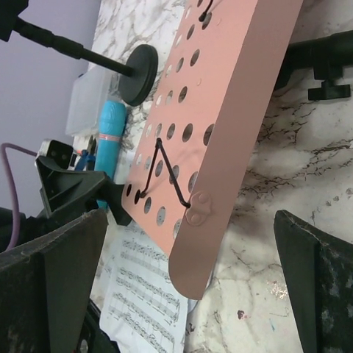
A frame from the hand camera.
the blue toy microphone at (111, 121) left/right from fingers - left 15.0 cm
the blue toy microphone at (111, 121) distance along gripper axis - 32.7 cm
